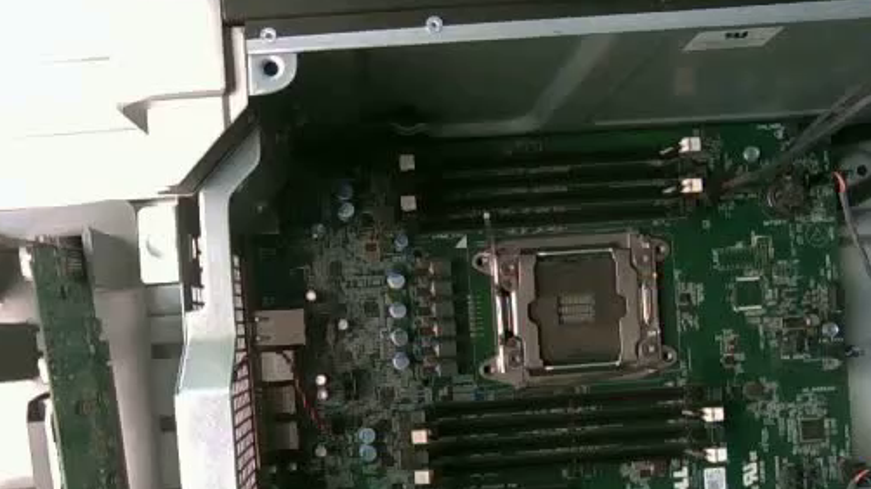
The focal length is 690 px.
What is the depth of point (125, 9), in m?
0.202
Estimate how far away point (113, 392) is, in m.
0.347
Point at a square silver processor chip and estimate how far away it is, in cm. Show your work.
Pixel: (578, 318)
Edge pixels: (494, 314), (655, 303)
Size in pixels = √((655 - 494)² + (314 - 303)²) = 161 px
Real size ≈ 8.3 cm
Depth = focal length × real size / size in pixels = 690 × 8.3 / 161 = 35.6 cm
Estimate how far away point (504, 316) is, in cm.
35.0
